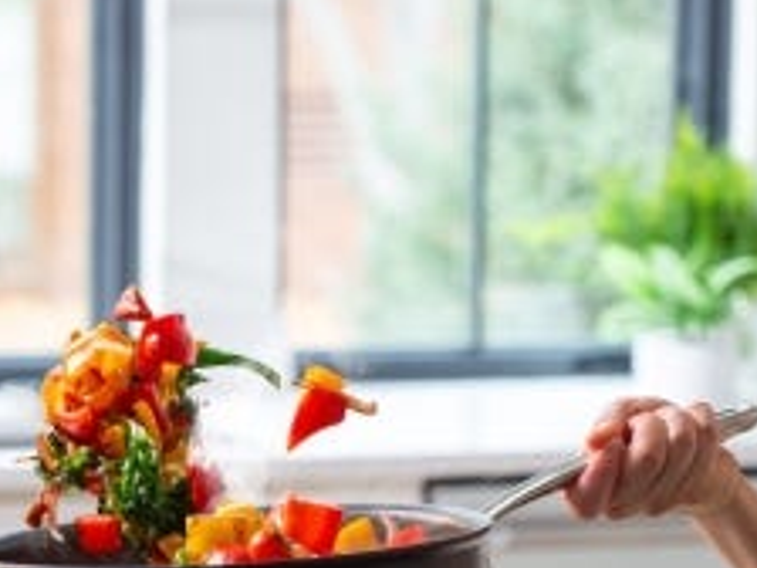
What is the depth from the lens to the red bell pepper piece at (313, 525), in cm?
163.7
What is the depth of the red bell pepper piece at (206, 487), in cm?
164.4
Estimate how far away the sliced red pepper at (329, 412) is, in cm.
166.5
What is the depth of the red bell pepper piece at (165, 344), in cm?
161.3
